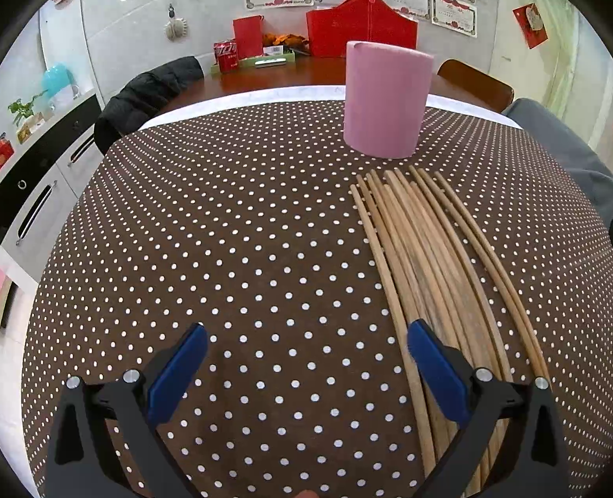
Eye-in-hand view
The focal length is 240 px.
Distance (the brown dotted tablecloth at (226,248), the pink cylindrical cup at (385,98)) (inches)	6.7
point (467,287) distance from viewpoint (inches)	4.8
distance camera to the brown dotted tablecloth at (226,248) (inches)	5.9
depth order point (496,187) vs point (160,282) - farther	point (496,187)
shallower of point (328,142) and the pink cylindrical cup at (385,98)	pink cylindrical cup at (385,98)
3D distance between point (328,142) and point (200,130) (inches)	6.8
